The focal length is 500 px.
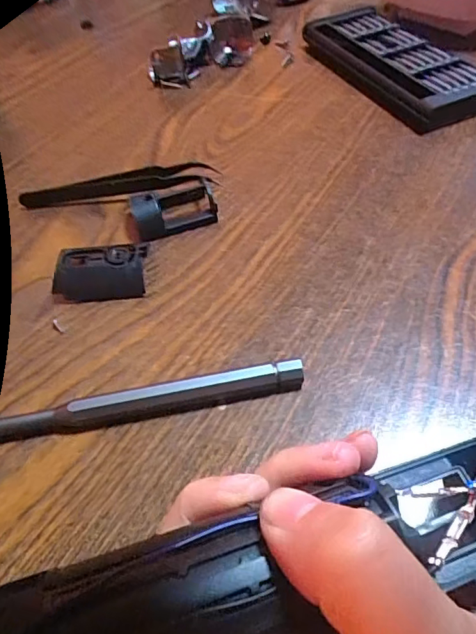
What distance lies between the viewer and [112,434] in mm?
191

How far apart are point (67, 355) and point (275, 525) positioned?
0.481 feet

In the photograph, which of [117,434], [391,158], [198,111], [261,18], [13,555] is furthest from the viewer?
[261,18]

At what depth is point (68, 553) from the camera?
0.165 meters

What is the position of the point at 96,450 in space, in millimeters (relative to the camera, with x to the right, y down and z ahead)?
(-53, 50, 188)

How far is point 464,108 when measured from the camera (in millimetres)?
310

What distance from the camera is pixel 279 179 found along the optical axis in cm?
28.9

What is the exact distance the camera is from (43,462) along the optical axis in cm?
18.6

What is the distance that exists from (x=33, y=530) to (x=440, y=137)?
0.298m

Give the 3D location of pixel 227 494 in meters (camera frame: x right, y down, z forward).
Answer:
(-0.003, 0.042, 0.119)

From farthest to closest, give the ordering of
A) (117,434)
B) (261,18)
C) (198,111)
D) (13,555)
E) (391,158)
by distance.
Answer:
(261,18)
(198,111)
(391,158)
(117,434)
(13,555)

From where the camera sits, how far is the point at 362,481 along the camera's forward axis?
0.376 ft

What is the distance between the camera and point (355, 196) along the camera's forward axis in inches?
10.83

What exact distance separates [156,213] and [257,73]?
0.175m

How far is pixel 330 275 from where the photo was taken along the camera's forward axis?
23.7 cm

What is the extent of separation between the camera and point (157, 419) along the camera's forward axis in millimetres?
194

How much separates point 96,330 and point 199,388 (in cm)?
6.4

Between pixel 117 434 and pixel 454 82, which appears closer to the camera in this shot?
pixel 117 434

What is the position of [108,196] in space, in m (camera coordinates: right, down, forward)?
(-0.073, -0.068, 0.282)

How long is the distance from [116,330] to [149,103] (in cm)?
20.7

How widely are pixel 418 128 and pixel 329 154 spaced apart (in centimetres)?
6.0

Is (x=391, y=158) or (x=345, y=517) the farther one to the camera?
(x=391, y=158)
